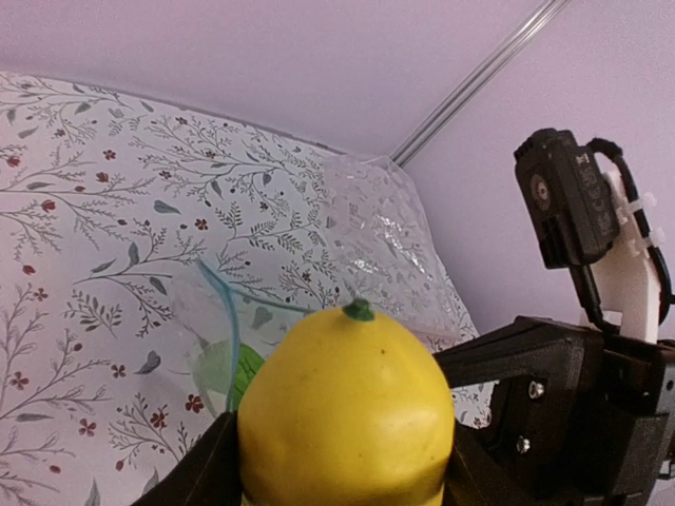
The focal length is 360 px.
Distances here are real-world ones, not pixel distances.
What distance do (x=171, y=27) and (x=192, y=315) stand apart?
15.49 inches

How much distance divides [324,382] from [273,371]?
1.5cm

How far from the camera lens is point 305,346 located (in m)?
0.074

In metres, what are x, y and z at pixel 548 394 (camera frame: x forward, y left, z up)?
(0.099, -0.072, -0.049)

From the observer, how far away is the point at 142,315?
0.282m

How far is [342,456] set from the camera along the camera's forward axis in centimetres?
6.1

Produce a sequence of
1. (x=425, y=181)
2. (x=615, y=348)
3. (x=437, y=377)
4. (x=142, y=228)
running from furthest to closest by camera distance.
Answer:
(x=425, y=181) > (x=142, y=228) > (x=615, y=348) > (x=437, y=377)

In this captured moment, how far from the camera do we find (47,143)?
0.302 metres

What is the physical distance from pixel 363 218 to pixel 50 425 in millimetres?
530

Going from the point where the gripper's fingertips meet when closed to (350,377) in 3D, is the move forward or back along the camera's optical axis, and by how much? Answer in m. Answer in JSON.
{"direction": "back", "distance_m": 0.028}

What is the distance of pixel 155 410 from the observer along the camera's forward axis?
240mm

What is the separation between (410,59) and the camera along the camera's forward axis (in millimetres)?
621

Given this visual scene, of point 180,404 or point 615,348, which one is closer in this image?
point 615,348

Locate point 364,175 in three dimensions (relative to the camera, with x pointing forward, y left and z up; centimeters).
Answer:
(63.2, -5.4, 13.0)

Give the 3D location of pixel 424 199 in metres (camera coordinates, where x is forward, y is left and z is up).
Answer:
(0.821, -0.212, 0.114)

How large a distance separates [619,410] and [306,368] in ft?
0.337

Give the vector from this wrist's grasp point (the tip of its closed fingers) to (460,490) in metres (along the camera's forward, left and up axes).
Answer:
(-0.023, -0.030, -0.007)

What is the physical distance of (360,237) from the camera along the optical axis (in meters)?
0.575

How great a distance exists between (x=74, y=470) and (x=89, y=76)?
0.494 meters

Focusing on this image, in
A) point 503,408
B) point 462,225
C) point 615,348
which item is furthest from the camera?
point 462,225

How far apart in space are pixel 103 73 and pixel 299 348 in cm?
54.1

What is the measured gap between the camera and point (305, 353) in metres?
0.072

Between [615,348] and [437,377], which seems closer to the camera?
[437,377]

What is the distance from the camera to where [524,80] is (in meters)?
0.642

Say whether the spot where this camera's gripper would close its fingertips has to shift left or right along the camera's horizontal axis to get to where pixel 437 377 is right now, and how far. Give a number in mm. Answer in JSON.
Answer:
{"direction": "right", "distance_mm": 22}

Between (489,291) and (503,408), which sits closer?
(503,408)

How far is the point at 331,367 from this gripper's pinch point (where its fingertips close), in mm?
38
